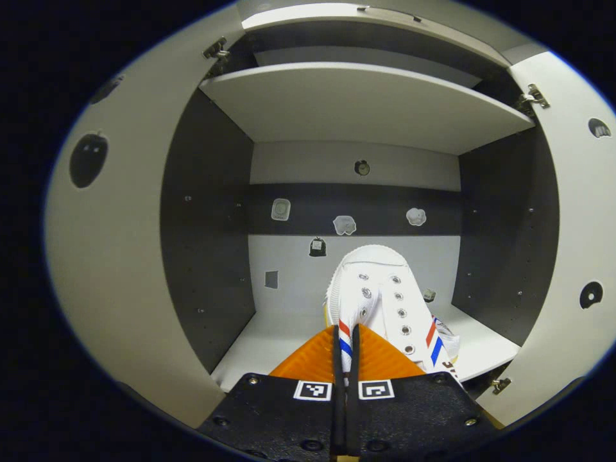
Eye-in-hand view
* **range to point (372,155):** 375 mm
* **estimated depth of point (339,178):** 383 mm
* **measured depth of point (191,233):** 219 mm
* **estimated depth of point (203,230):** 247 mm
